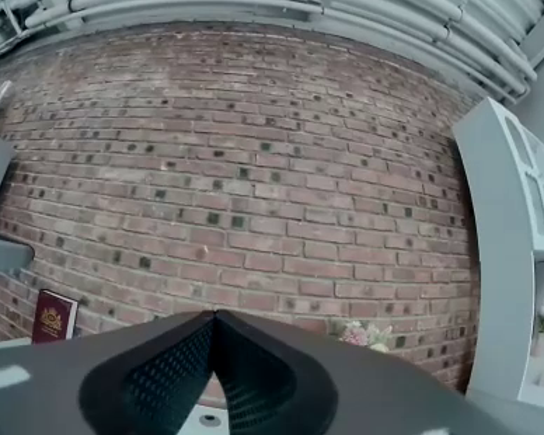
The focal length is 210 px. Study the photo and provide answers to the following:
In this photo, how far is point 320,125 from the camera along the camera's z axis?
2.720ft

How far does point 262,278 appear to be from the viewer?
64.0 cm

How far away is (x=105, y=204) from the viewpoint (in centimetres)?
59.0

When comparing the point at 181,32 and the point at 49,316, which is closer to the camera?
the point at 49,316

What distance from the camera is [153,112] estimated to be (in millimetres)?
715

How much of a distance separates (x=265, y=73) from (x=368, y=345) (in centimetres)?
107.4

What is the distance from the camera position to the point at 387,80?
1.01 metres

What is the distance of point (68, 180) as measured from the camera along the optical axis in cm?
57.5

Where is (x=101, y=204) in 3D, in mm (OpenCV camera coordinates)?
(-592, -44, 587)

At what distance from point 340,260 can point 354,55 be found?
3.680 ft

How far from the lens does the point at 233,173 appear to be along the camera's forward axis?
2.321ft

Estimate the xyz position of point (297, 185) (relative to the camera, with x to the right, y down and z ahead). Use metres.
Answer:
(0.091, -0.108, 0.740)

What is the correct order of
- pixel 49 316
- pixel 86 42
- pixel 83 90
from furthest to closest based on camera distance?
pixel 86 42 → pixel 83 90 → pixel 49 316

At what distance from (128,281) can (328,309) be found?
2.095 ft

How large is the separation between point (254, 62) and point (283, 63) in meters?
0.14

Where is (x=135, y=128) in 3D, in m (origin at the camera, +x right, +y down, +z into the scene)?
(-0.530, -0.361, 0.682)

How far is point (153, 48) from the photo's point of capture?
0.82m

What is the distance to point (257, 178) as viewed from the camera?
0.72m

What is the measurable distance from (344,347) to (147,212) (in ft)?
2.28

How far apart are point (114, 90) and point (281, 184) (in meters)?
0.89

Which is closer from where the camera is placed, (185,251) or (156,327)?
(156,327)

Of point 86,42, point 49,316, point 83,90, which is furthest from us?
point 86,42
